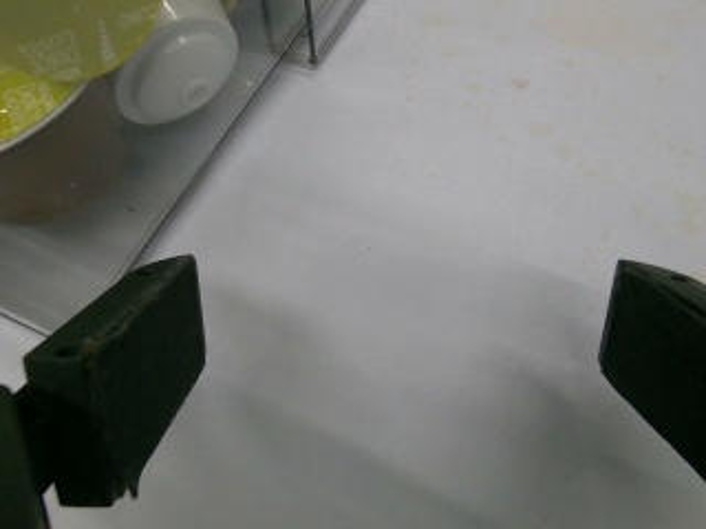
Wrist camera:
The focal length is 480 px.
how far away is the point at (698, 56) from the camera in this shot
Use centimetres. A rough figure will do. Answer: ~16 cm
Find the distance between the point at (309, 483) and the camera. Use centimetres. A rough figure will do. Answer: ~10 cm
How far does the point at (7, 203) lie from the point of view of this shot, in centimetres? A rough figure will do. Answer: ~10 cm
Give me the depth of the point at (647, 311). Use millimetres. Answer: ~78 mm
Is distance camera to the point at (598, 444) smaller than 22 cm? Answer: yes
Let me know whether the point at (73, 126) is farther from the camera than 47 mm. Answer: yes
